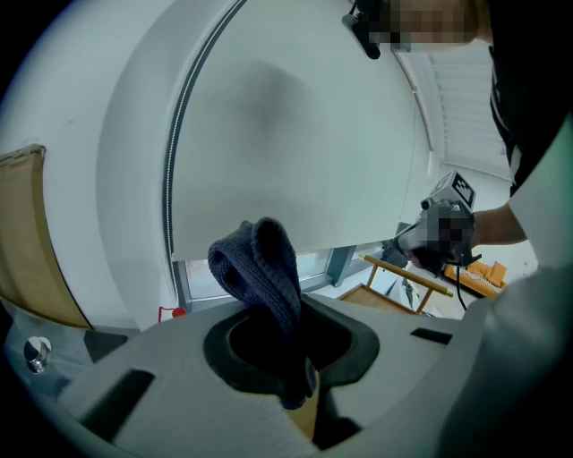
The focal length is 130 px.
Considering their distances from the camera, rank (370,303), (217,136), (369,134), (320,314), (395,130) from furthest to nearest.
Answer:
(395,130)
(369,134)
(370,303)
(217,136)
(320,314)

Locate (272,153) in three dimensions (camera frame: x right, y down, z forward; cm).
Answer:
(-3.7, -20.8, 35.5)

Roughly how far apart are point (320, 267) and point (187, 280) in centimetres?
83.4

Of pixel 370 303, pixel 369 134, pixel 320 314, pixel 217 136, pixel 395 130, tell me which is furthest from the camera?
pixel 395 130

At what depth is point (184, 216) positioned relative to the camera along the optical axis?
28.6 centimetres

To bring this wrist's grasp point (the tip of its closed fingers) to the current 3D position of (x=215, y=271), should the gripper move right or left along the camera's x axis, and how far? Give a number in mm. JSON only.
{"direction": "left", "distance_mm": 58}

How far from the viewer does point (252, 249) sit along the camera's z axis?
0.082 m

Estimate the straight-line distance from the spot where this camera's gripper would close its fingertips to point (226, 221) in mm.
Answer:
296

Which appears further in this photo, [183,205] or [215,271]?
[183,205]

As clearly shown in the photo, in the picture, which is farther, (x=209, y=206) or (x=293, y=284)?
(x=209, y=206)

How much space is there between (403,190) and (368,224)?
73.8 centimetres

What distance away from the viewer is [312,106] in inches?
14.41

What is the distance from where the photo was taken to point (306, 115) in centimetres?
36.7

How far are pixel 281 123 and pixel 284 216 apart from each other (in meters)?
0.283

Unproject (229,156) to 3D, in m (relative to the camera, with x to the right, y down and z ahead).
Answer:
(-0.140, -0.177, 0.301)

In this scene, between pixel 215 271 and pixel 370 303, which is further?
pixel 370 303

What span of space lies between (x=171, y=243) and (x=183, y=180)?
167 millimetres

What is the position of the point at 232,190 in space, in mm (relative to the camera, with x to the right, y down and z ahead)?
(-138, -93, 330)

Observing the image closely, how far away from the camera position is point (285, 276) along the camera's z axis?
83mm

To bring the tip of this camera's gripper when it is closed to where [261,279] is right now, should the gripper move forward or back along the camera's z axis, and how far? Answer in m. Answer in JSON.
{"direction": "back", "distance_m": 0.035}

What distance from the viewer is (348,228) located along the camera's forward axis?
64.7cm

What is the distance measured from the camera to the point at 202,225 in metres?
0.316

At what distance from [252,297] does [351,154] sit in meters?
0.649

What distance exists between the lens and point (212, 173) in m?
0.294

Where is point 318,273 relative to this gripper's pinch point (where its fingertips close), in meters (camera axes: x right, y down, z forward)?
(0.233, 0.293, 0.849)

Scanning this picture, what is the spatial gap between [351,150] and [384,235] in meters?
0.827

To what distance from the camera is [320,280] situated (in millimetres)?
881
